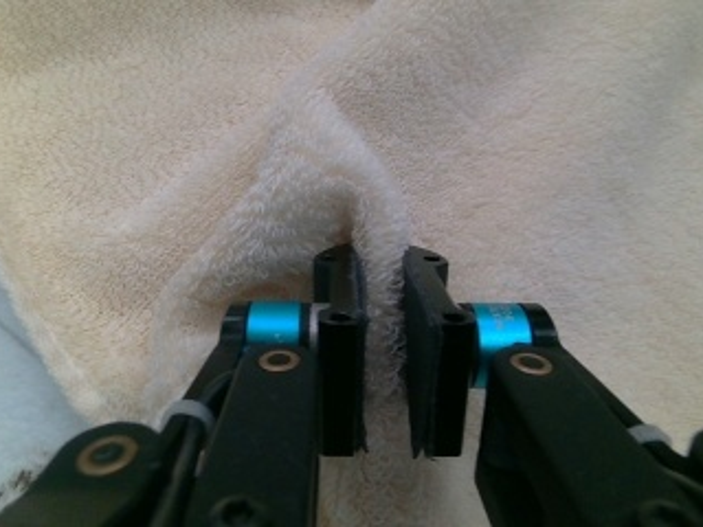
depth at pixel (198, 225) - 4.6 inches.
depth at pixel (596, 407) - 2.5 inches.
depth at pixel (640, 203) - 5.7 inches.
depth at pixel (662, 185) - 5.9 inches.
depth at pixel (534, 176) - 5.8 inches.
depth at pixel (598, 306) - 4.7 inches.
